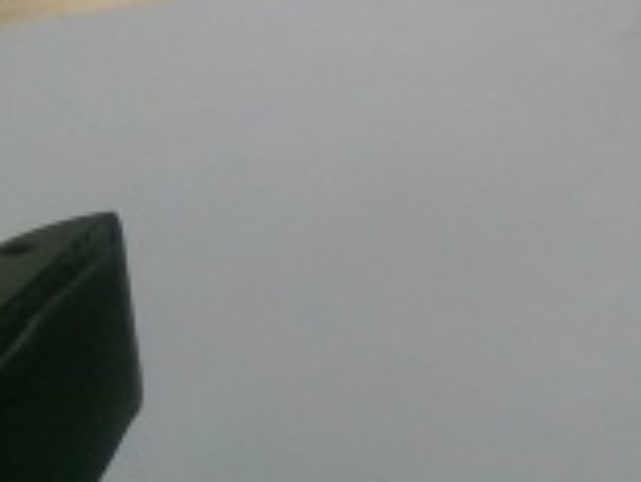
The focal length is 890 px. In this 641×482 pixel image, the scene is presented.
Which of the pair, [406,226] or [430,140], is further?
[430,140]

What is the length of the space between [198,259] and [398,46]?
0.550 feet

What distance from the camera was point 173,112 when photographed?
0.365 m

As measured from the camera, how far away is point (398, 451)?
0.728ft

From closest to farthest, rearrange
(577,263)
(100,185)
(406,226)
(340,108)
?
(577,263)
(406,226)
(100,185)
(340,108)

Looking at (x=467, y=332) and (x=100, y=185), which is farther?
(x=100, y=185)

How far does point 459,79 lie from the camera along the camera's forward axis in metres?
0.378

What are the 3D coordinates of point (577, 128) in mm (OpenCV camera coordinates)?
(102, -44, 340)

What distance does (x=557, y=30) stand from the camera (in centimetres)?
41.5

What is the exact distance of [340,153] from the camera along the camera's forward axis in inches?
13.17

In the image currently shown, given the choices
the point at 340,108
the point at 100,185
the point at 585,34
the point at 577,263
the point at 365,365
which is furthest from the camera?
the point at 585,34

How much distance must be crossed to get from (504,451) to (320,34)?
0.835ft

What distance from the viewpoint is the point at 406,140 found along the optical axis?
0.339m

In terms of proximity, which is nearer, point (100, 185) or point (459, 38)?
point (100, 185)

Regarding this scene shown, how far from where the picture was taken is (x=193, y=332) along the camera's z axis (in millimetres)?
262

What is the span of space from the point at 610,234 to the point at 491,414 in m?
0.090

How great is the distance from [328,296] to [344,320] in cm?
1.2

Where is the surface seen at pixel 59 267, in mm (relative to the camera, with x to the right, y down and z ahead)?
(-23, 2, 86)

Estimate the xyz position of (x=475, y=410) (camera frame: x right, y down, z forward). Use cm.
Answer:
(4.1, 4.4, 23.1)

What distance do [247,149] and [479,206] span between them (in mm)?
94

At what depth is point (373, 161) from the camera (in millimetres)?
330

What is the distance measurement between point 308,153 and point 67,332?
0.836 feet

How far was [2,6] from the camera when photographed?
525 millimetres
